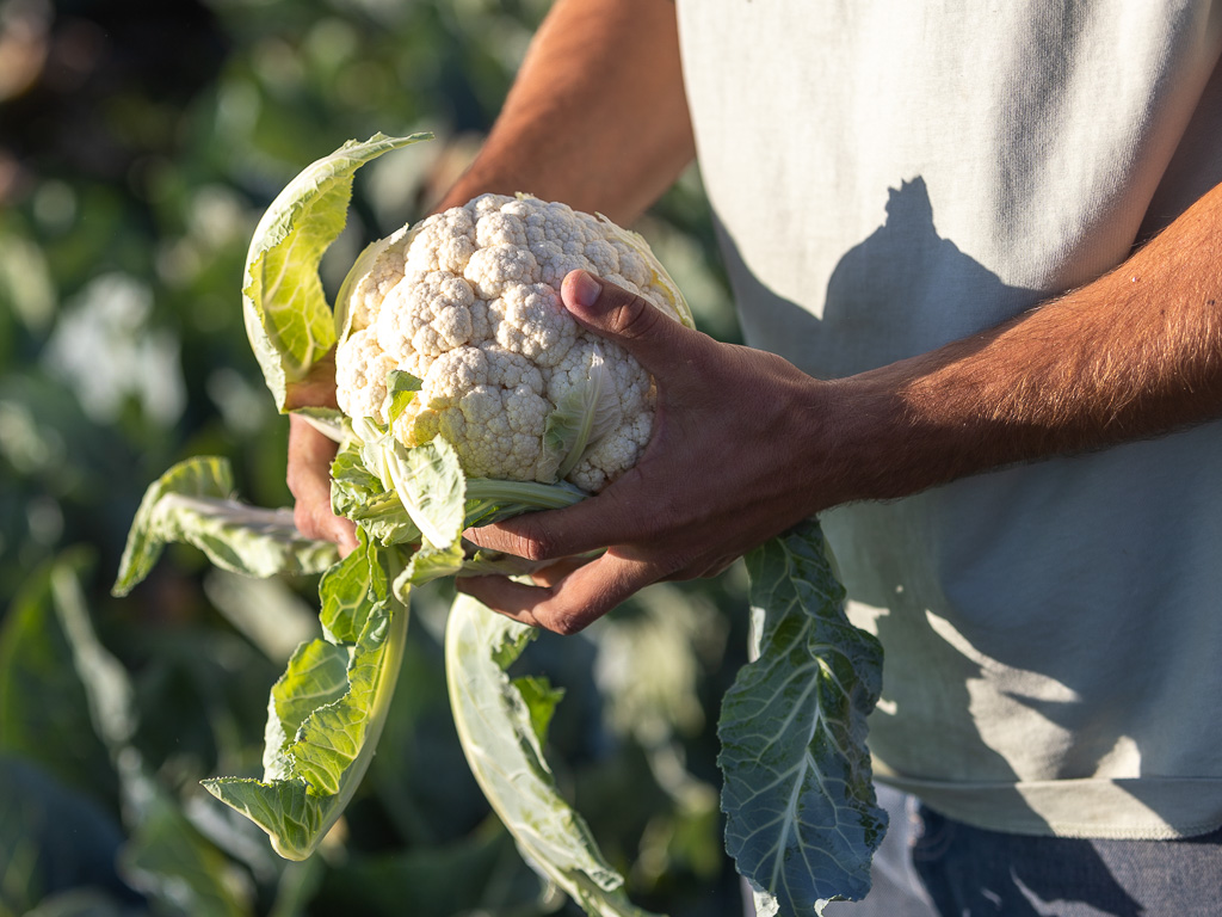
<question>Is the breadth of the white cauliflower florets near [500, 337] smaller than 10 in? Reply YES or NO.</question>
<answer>YES.</answer>
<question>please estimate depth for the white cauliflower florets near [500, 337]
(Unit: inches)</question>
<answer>29.2 in.</answer>
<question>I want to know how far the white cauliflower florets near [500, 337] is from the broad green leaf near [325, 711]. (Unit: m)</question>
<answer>0.191 m.</answer>
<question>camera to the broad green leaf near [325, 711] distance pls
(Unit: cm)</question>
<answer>75.5 cm.</answer>
